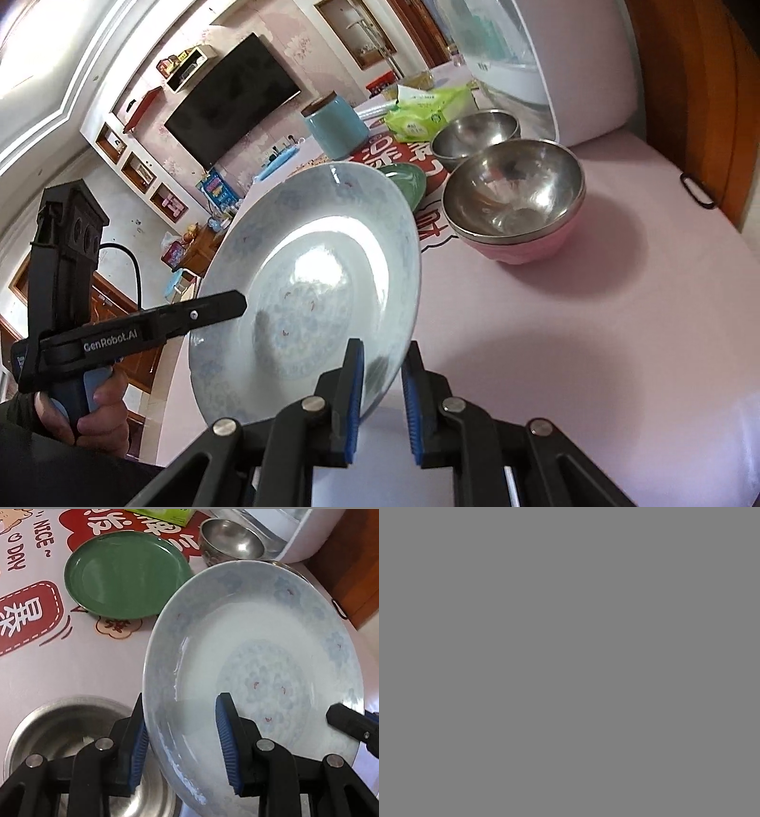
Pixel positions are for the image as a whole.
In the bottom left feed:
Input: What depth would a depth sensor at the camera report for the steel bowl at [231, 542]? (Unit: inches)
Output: 13.5
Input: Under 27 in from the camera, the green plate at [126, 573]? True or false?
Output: true
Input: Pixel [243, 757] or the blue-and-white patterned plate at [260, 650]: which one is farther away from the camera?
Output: blue-and-white patterned plate at [260, 650]
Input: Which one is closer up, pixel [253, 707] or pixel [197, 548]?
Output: pixel [253, 707]
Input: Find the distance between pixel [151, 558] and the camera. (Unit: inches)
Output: 12.7
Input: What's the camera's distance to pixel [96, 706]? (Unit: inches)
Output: 7.2
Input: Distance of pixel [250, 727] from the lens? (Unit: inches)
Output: 3.8
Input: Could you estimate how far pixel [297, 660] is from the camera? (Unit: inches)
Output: 6.8
